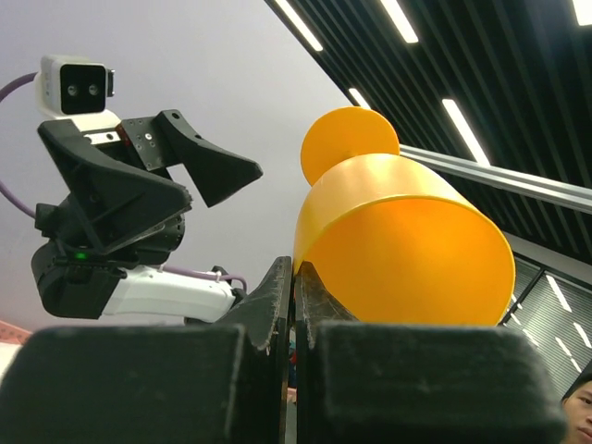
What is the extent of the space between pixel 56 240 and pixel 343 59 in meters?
3.29

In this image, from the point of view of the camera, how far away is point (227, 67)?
756 mm

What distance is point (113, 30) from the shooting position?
64.8 cm

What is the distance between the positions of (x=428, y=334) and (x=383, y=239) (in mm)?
153

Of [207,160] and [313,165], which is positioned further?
[207,160]

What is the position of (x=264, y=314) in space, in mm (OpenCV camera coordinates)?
(-8, 22, 87)

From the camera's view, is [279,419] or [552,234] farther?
[552,234]

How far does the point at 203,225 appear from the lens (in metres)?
0.84

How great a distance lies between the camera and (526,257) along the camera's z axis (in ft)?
13.67

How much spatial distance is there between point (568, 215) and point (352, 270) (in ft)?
12.68

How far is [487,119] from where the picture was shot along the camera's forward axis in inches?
102.69

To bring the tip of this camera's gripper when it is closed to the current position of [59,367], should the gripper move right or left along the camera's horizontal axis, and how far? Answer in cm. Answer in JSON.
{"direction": "left", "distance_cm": 1.9}

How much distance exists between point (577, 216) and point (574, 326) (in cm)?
124.9

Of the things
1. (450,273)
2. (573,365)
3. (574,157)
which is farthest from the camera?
(573,365)

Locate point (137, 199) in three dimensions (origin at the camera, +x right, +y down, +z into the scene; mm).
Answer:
(-108, -16, 246)

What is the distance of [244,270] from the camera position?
934mm

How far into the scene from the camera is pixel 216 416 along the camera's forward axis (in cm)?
3.1

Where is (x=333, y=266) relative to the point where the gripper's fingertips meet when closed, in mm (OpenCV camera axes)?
(20, 4, 27)

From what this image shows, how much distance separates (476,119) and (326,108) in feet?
7.39

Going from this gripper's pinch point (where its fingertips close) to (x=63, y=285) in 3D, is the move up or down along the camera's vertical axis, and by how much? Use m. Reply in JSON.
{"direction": "down", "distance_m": 0.041}

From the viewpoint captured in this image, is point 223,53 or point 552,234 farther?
point 552,234

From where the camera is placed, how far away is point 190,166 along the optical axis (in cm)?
33.7

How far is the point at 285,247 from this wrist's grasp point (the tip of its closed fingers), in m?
0.82

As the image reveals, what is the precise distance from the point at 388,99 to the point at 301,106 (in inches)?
106.56

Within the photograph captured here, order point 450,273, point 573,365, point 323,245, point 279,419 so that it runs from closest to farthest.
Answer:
point 279,419 < point 450,273 < point 323,245 < point 573,365

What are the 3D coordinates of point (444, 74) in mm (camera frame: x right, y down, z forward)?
(1024, -1029, 2491)

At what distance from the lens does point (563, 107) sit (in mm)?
2015
